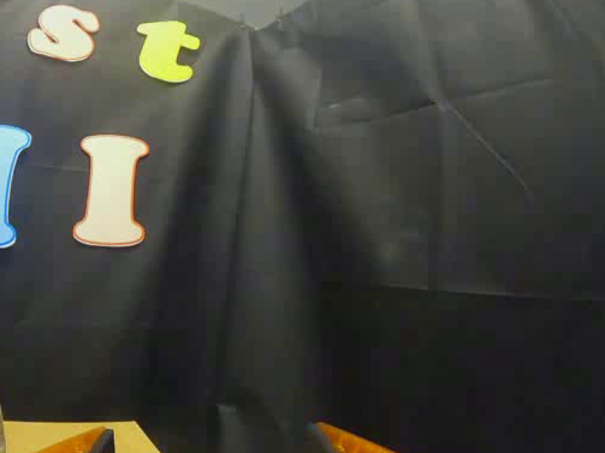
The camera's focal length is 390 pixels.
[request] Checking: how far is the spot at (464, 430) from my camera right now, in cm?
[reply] It's about 53.4 centimeters away.
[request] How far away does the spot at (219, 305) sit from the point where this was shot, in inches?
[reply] Roughly 35.6 inches.
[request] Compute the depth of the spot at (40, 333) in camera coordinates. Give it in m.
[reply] 0.631 meters from the camera.
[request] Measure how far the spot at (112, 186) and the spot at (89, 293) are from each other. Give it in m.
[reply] About 0.291 meters, straight-line.
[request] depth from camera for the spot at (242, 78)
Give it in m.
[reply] The camera is 1.155 meters from the spot at (242, 78).
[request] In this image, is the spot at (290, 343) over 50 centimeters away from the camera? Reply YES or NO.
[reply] YES.
